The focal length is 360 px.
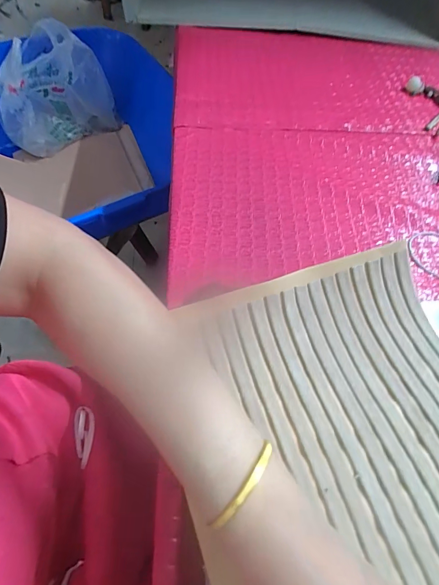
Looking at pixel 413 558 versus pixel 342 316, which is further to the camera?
pixel 342 316

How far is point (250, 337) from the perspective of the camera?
267 mm

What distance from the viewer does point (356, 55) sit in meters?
0.558

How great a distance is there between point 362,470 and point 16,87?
3.084 ft

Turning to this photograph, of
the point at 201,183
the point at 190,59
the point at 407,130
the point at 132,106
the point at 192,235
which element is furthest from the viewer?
the point at 132,106

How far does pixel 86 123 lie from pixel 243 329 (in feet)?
2.885

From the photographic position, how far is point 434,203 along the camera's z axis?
16.53 inches

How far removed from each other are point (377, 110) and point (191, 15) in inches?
16.62

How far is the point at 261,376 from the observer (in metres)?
0.262

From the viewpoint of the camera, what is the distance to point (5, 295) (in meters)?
0.207

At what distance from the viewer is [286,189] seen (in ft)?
1.386

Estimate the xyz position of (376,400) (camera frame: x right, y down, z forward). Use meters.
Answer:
(0.114, 0.078, 0.260)

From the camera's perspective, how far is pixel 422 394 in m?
0.263

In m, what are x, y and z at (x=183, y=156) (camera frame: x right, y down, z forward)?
(-0.047, -0.178, 0.456)

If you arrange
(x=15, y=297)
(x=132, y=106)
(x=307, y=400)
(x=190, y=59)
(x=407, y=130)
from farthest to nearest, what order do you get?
(x=132, y=106) → (x=190, y=59) → (x=407, y=130) → (x=307, y=400) → (x=15, y=297)

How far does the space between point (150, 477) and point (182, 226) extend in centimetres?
26.7

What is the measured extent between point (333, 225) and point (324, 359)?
7.30 inches

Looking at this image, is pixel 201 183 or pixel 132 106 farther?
pixel 132 106

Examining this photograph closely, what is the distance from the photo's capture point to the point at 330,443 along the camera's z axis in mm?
245

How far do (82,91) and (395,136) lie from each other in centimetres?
70.6

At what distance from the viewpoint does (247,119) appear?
1.591 feet

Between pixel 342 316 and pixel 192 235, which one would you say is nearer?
pixel 342 316

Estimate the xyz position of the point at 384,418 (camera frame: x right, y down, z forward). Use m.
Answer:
(0.116, 0.089, 0.254)
